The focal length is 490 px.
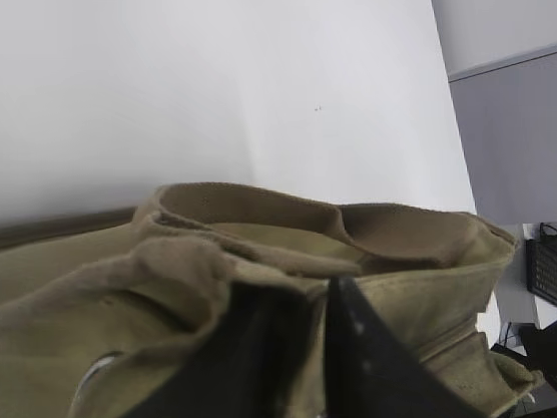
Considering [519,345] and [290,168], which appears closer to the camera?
[290,168]

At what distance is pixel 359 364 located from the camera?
0.268ft

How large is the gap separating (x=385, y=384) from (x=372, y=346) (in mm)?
11

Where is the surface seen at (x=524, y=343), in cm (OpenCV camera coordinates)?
(81.3, 44.2, 165.1)

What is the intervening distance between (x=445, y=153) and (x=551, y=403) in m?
1.493

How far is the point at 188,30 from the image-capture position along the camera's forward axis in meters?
0.377

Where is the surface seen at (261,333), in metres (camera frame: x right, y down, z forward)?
(-0.003, 0.023, 0.091)

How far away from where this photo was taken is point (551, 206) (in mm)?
1110

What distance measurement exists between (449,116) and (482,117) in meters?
0.510

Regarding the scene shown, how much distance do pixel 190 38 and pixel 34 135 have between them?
0.145 meters

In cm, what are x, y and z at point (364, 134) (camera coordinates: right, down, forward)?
(9.4, -8.1, 53.4)

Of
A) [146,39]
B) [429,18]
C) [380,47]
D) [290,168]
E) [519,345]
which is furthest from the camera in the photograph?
[519,345]

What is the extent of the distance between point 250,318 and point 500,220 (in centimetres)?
121.6

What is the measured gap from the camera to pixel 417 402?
7.0 centimetres

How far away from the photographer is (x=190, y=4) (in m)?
0.381

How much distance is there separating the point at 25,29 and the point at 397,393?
1.006 feet

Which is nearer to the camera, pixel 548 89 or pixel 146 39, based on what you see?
pixel 146 39

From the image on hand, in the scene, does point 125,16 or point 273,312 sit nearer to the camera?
point 273,312

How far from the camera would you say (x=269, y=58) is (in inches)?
17.28

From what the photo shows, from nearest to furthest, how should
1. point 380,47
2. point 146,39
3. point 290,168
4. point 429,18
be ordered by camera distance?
point 146,39 < point 290,168 < point 380,47 < point 429,18

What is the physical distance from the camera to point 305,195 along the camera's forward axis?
45.3 centimetres

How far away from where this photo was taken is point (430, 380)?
7.7 cm

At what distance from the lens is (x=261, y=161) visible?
1.372 feet
